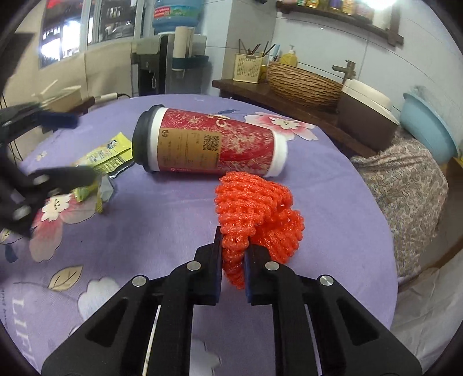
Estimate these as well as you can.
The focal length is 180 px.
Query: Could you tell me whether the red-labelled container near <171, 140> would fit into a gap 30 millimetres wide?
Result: No.
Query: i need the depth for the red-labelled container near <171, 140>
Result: Approximately 0.176 metres.
